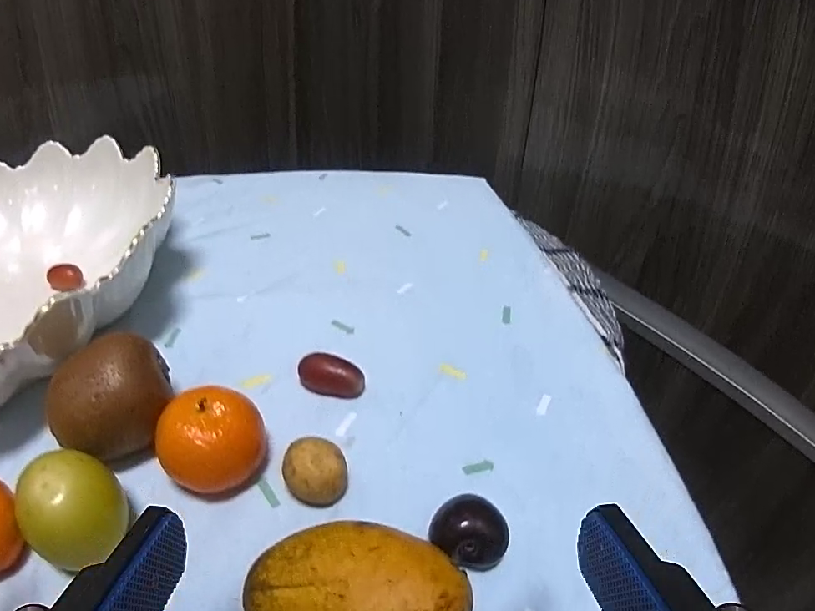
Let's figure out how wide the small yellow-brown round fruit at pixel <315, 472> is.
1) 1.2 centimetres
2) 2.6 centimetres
2)

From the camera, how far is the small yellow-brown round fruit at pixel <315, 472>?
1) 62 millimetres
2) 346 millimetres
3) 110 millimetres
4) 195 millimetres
4)

